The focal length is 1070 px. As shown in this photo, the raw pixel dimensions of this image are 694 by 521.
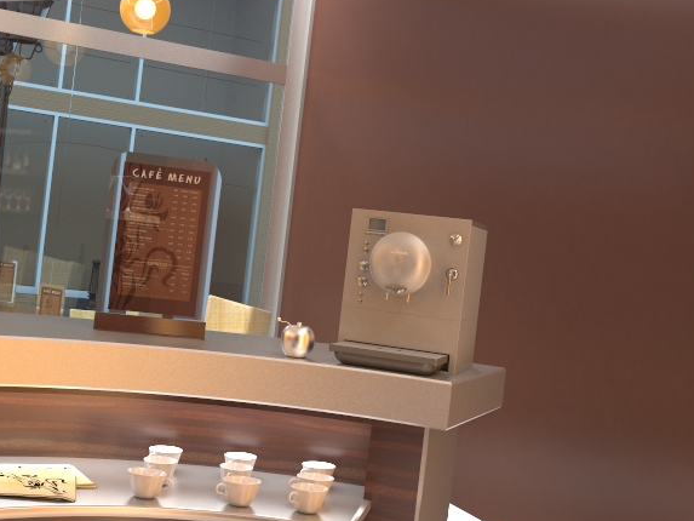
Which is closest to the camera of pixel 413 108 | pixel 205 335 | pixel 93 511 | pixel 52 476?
pixel 93 511

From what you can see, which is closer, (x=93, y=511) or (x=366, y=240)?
(x=93, y=511)

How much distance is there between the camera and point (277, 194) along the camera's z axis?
7.79 metres

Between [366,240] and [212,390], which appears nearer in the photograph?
[212,390]

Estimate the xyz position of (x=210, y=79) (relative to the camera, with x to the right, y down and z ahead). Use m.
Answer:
(-0.96, -1.27, 7.49)

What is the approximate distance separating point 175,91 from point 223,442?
5.26m

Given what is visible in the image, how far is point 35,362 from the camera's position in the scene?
2124 millimetres

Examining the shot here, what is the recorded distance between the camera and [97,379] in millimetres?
2185

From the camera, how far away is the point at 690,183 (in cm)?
401

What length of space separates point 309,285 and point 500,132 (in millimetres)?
2285

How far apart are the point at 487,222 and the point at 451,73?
1.00 meters

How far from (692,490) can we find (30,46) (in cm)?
498

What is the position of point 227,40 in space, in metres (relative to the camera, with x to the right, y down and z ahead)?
(-0.85, -1.55, 7.54)

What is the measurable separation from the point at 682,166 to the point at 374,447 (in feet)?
7.44

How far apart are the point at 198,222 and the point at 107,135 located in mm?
4887

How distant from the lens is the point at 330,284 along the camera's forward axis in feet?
23.5

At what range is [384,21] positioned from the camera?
22.5 ft

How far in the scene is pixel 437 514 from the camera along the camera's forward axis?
8.25 feet

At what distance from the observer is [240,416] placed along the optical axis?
2.44 m

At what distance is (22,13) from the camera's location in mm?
6817

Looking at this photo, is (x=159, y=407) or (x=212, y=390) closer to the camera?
(x=212, y=390)

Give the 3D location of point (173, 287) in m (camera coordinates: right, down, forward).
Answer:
(-0.40, 0.06, 2.49)

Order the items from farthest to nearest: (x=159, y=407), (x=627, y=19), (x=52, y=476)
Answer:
1. (x=627, y=19)
2. (x=159, y=407)
3. (x=52, y=476)
